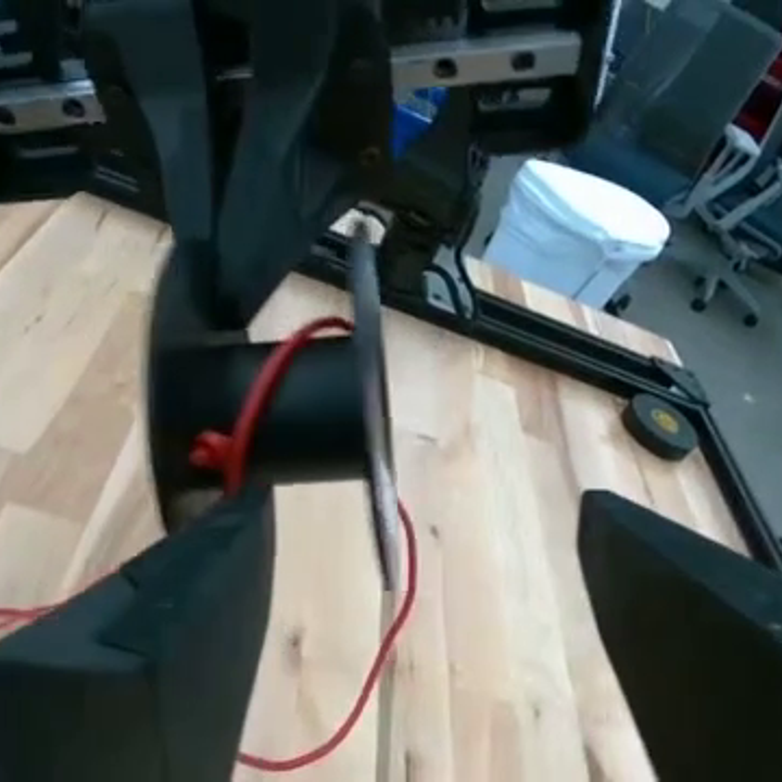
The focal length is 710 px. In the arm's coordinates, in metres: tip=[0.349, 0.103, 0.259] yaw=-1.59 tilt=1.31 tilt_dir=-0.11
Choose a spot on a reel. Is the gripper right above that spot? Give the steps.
Reel: at (266, 413)
Going straight down, the gripper lands: below the picture
Error right in the picture ~ -0.028 m
Error up in the picture ~ 0.014 m
Picture right, in the arm's axes = (cos(yaw), sin(yaw)) = (cos(-1.59), sin(-1.59)) = (-0.019, -1.000)
Picture up, in the arm's axes = (-sin(yaw), cos(yaw)) = (1.000, -0.019)
Move = error right * picture right + error up * picture up = -0.028 * (-0.019, -1.000) + 0.014 * (1.000, -0.019) = (0.015, 0.028) m
Target = tip + move = (0.349, 0.103) + (0.015, 0.028) = (0.364, 0.131) m
Length of the move = sqrt(0.015**2 + 0.028**2) = 0.032 m
Lined up (within 0.02 m)? 0.032 >= 0.02, so no
